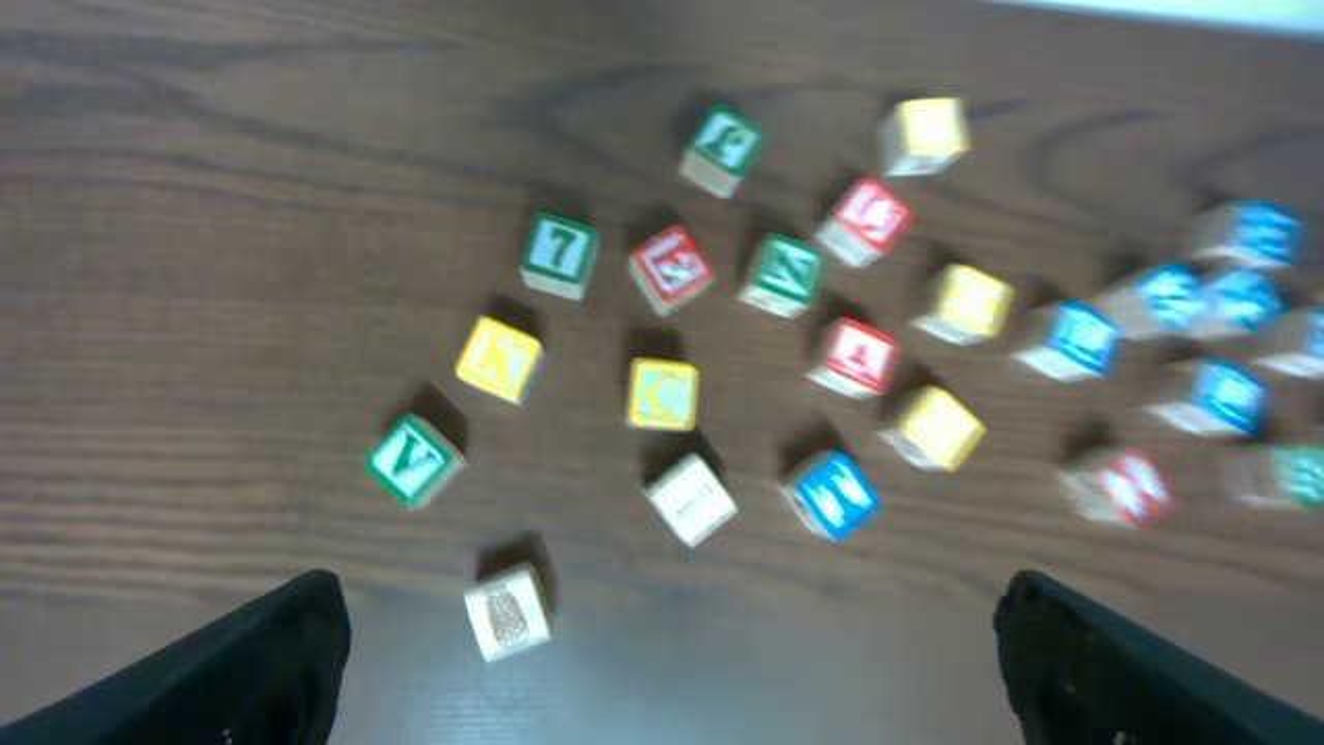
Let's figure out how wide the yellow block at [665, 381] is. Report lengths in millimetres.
roughly 31 millimetres

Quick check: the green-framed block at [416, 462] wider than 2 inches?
no

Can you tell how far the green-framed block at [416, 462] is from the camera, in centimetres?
roughly 29.9 centimetres

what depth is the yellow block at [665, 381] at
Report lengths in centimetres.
roughly 31.7 centimetres

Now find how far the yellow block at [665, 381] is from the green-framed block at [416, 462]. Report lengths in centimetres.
roughly 11.8 centimetres

